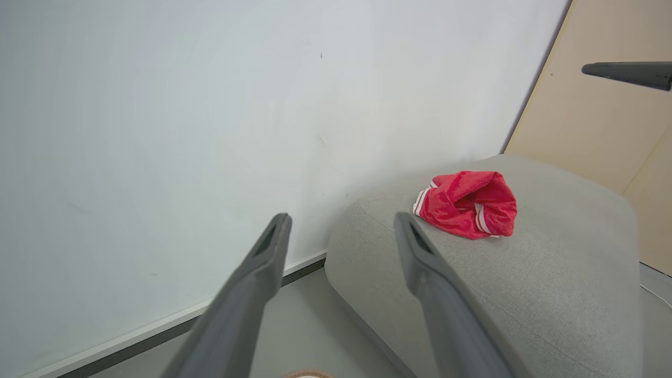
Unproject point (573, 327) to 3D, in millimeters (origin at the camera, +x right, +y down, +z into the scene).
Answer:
(339, 181, 346)

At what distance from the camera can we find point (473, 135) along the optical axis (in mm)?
1153

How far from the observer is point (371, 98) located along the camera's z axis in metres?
0.636

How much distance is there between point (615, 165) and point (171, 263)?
70.67 inches

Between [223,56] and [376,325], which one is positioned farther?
[376,325]

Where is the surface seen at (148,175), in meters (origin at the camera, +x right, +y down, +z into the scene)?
(-0.296, -0.040, 0.395)

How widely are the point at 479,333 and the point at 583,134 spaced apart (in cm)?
167.8

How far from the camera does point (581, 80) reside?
1.153 metres

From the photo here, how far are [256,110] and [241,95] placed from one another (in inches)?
1.47

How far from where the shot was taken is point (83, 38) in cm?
27.9

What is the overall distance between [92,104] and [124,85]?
4.5cm

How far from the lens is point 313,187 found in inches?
25.74

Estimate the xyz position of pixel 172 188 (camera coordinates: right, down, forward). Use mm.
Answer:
(-277, -20, 428)

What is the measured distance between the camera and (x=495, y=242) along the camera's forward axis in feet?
1.541

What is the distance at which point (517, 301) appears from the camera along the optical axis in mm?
381

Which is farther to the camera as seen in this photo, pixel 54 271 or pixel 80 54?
pixel 54 271

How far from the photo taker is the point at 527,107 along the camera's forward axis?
1339 millimetres

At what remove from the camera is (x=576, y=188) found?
755 millimetres

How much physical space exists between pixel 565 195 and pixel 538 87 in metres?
0.918

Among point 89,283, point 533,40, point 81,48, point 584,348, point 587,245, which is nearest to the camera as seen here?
point 81,48

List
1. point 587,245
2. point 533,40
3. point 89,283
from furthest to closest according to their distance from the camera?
point 533,40, point 587,245, point 89,283

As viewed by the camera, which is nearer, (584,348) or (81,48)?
(81,48)

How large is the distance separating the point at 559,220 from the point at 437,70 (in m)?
0.511
